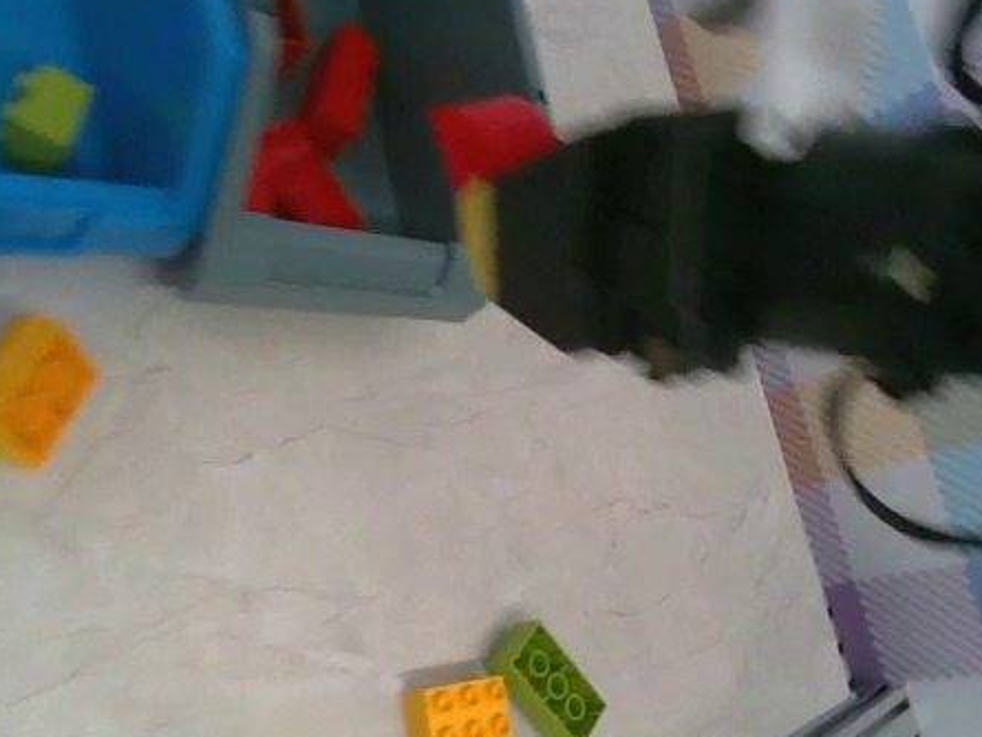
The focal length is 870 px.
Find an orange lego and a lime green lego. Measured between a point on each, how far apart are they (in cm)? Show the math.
Orange lego: pixel (36, 376), depth ≈ 31.4 cm
Lime green lego: pixel (561, 702), depth ≈ 44.8 cm
Difference in the image plane ≈ 25.7 cm
Depth difference = 44.8 - 31.4 = 13.4 cm
Total distance = sqrt(difference in the image plane^2 + depth difference^2) = sqrt(25.7^2 + 13.4^2) = 29.0 cm
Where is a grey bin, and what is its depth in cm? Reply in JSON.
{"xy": [438, 1], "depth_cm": 44.5}
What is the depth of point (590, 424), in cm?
54.2
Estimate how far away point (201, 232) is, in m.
0.338
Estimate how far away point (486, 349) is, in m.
0.501
